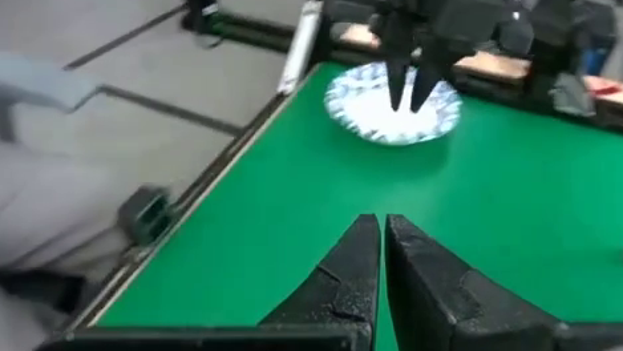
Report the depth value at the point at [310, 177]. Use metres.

0.534 m.

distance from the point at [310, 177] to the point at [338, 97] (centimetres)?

14.2 cm.

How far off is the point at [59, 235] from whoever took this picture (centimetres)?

70.2 cm.

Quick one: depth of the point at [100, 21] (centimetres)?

300.1 cm.

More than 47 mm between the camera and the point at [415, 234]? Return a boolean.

True

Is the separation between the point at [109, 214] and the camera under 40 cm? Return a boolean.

False

